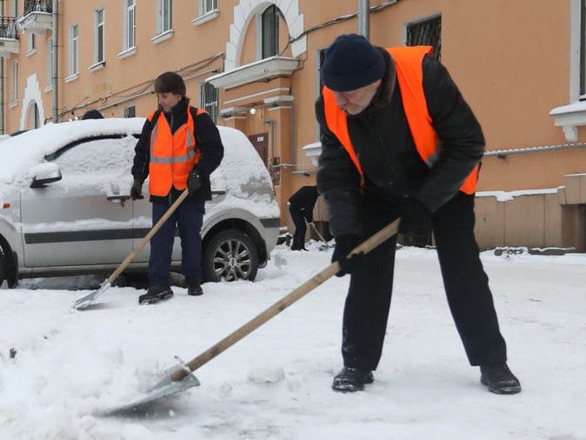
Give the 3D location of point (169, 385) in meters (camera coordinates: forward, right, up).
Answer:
(3.51, -0.49, -0.66)

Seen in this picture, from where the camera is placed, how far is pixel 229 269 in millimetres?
7918

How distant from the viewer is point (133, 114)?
22000 millimetres

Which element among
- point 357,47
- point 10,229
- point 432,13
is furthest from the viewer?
point 432,13

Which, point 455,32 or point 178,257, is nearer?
point 178,257

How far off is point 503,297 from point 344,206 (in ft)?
11.8

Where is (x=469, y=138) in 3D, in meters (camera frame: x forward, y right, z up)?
(3.58, 0.71, 0.33)

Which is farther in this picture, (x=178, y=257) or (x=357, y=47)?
(x=178, y=257)

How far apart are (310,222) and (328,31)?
3.20 m

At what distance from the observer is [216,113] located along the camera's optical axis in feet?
59.7

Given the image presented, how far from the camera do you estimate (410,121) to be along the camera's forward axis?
11.8ft

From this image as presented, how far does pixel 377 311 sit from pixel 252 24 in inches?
533

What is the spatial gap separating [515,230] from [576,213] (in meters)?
0.81

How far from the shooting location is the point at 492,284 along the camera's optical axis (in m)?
7.96

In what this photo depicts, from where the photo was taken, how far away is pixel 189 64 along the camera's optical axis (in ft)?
62.0

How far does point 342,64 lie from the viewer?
3.36 meters

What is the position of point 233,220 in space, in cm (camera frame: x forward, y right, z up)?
(812, -55, 0)

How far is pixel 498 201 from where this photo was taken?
1127cm

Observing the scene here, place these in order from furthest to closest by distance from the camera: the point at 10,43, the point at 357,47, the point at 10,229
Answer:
the point at 10,43
the point at 10,229
the point at 357,47

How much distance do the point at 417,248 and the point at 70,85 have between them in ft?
54.4

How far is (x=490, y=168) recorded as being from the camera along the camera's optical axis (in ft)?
37.9

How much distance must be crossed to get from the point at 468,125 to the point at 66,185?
15.3 ft

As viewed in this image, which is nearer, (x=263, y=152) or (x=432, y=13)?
(x=432, y=13)
